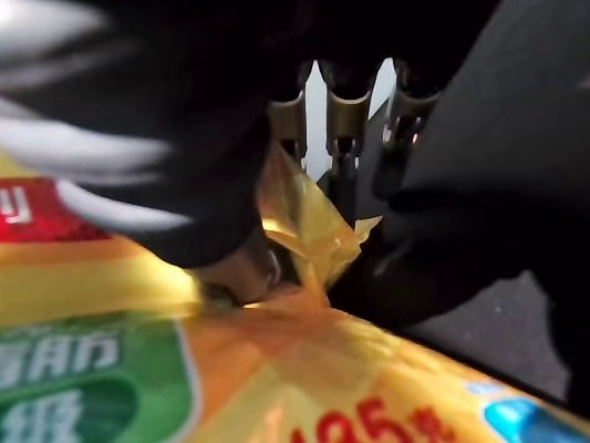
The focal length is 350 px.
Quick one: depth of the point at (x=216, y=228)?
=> 7.1 centimetres.
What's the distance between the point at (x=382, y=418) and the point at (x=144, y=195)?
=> 5.5 centimetres.
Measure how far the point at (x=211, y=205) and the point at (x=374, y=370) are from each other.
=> 4.4 centimetres.
